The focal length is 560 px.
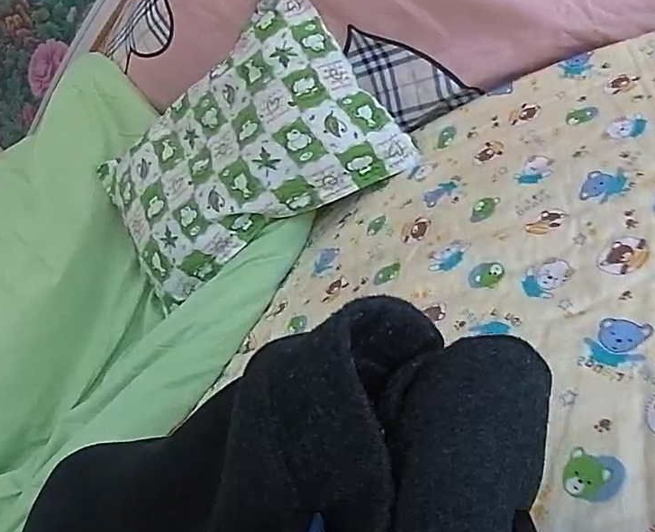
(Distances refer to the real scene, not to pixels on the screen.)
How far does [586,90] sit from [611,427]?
1.066 feet

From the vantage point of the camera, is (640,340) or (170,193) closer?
(640,340)

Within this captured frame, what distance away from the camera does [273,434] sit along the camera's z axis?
11.3 centimetres

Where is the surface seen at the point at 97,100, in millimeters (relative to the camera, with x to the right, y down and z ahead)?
(-327, -246, 720)

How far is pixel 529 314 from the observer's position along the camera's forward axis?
0.301 metres

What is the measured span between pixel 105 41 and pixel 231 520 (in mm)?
846

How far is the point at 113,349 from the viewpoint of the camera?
26.80 inches

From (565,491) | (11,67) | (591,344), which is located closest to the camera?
(565,491)

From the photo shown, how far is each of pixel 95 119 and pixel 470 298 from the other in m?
0.607

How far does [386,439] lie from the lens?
0.113m

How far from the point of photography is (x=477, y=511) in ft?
0.305

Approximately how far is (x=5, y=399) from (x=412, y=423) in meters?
0.685

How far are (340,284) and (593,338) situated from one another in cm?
26.3

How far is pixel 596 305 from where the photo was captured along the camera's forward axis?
0.274 metres

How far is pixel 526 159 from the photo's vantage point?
1.381ft

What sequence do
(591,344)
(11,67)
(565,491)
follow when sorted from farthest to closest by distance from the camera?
1. (11,67)
2. (591,344)
3. (565,491)

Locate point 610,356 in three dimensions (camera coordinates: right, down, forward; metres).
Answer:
(0.136, 0.040, 0.242)

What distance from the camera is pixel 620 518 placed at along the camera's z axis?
0.175 m

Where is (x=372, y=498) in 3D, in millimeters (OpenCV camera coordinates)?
(8, 44, 98)

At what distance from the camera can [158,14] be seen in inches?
25.28

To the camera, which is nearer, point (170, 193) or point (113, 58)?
point (170, 193)

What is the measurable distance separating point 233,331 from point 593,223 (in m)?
0.380

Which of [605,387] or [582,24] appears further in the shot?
[582,24]
